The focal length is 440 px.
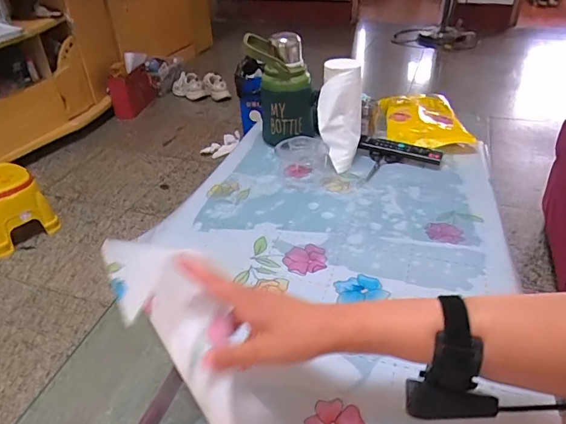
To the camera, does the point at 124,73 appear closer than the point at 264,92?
No

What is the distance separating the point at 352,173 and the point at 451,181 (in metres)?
0.176

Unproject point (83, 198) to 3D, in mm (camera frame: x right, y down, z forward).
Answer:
(-720, -49, 1579)

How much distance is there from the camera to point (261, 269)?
608 millimetres

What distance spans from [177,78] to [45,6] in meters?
0.749

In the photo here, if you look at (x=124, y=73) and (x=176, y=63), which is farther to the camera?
(x=176, y=63)

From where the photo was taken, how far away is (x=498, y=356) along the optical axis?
0.341 meters

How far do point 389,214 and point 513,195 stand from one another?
103.1 centimetres

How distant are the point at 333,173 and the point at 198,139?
119.4 cm

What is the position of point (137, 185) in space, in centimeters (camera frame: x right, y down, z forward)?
(-54.5, -10.1, 163.8)

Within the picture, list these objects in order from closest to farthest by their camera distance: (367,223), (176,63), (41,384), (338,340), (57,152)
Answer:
(338,340), (367,223), (41,384), (57,152), (176,63)

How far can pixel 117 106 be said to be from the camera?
81.75 inches

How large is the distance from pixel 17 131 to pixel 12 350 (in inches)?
42.74

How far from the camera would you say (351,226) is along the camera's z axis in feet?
2.258

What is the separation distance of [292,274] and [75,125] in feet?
5.605

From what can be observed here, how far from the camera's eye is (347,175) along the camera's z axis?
81.2cm

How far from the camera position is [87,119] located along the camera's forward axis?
2012mm

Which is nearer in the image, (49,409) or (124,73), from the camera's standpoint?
(49,409)

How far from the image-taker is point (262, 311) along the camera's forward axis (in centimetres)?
38.1

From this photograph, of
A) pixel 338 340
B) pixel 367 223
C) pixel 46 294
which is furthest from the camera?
pixel 46 294

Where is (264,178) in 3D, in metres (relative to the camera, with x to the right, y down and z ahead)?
(-0.035, -0.061, 0.812)

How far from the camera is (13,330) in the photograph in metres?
1.094

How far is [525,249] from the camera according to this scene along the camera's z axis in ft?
4.201
